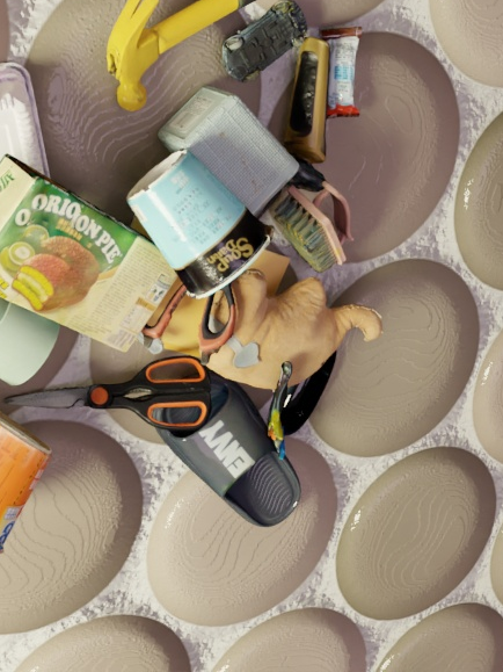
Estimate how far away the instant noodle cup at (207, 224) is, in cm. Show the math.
Opposite edges: (146, 173), (245, 272)
Physical size across the line of sight ≈ 13.7 cm
Apparent size = √((245 − 146)² + (272 − 173)²) = 140 px
Focal length ≈ 1060 px
Depth = focal length × physical size ÷ apparent size = 1060 × 13.7 ÷ 140 = 103.7 cm
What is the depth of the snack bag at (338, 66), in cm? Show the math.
Opposite edges: (340, 27), (343, 116)
Physical size across the line of sight ≈ 9.8 cm
Apparent size = √((343 − 340)² + (116 − 27)²) = 89 px
Depth = focal length × physical size ÷ apparent size = 1060 × 9.8 ÷ 89 = 116.7 cm
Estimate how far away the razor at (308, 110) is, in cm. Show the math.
Opposite edges: (309, 36), (303, 167)
Physical size across the line of sight ≈ 14.1 cm
Apparent size = √((309 − 303)² + (167 − 36)²) = 131 px
Depth = focal length × physical size ÷ apparent size = 1060 × 14.1 ÷ 131 = 114.1 cm
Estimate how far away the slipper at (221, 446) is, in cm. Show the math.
Opposite edges: (209, 419), (282, 521)
Physical size across the line of sight ≈ 14.8 cm
Apparent size = √((282 − 209)² + (521 − 419)²) = 125 px
Depth = focal length × physical size ÷ apparent size = 1060 × 14.8 ÷ 125 = 125.5 cm
